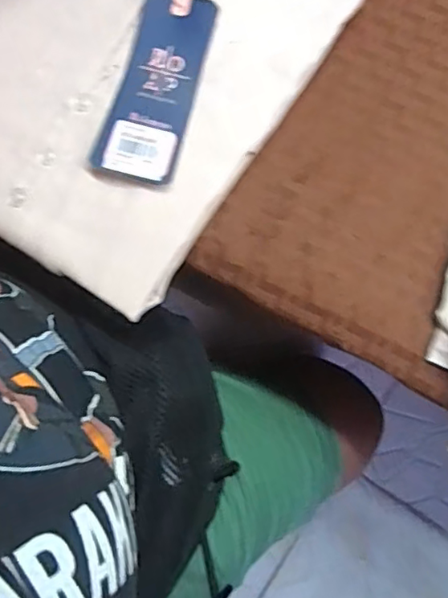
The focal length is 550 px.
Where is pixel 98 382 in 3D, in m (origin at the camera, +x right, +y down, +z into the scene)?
(-0.079, 0.050, 0.366)

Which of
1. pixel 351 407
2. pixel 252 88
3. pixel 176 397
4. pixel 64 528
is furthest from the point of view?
pixel 351 407

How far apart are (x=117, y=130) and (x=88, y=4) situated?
89 millimetres

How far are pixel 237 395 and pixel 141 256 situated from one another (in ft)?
0.79

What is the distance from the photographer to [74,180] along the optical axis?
323mm

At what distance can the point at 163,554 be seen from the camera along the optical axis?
1.301 feet

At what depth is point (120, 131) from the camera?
31.4cm

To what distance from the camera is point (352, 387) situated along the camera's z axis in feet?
2.01

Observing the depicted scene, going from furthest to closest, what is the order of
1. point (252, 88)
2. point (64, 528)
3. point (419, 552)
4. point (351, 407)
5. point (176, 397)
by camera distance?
1. point (419, 552)
2. point (351, 407)
3. point (176, 397)
4. point (252, 88)
5. point (64, 528)

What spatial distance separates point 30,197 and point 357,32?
0.24 m

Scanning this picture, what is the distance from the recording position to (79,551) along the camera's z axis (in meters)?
0.22

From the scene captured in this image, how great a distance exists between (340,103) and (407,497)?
2.731ft

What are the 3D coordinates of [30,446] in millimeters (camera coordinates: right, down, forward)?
(-75, 55, 230)

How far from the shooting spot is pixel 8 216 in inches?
12.88

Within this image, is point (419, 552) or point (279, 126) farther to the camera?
point (419, 552)

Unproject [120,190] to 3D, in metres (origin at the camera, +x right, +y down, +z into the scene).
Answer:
(-0.060, -0.065, 0.320)

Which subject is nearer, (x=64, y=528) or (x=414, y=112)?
(x=64, y=528)

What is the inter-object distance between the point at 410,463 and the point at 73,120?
0.88 meters

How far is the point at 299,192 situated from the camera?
1.123 feet

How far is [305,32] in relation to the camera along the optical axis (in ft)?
1.06

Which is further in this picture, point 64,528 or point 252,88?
point 252,88

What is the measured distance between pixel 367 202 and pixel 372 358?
0.10m

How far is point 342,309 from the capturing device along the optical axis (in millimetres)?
335
